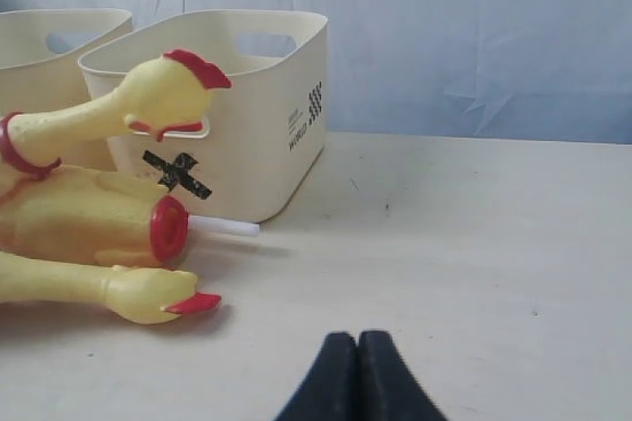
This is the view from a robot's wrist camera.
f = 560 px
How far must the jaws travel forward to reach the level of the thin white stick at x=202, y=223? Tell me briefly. 37.2 cm or so.
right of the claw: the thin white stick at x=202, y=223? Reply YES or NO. NO
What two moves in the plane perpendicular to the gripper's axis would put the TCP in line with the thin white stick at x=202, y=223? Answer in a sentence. It's 13.3 cm left and 10.5 cm down.
